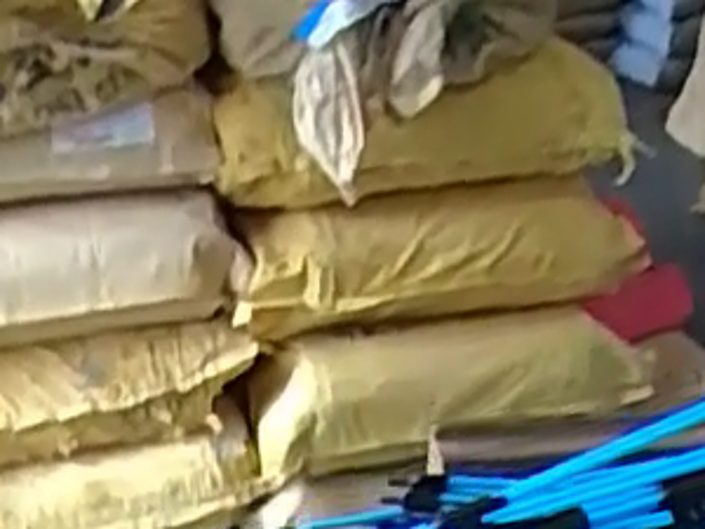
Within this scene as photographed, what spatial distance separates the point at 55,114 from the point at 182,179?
0.15m

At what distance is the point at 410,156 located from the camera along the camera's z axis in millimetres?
1404

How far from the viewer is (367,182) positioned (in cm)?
143.7

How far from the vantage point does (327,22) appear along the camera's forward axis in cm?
134.8

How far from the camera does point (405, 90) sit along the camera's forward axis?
53.28 inches

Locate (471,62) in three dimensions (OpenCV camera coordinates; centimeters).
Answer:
(11.9, -20.7, 146.1)

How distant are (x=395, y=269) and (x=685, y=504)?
3.468 ft

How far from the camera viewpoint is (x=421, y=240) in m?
1.47

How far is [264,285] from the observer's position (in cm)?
139.6

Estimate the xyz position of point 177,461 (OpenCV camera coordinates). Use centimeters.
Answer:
(-18.7, 21.1, 144.4)

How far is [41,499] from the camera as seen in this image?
141.2cm

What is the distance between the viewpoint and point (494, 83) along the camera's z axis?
1.47 metres

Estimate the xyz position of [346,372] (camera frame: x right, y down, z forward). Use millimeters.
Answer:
(-7, 116, 1472)

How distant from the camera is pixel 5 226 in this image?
1348 mm
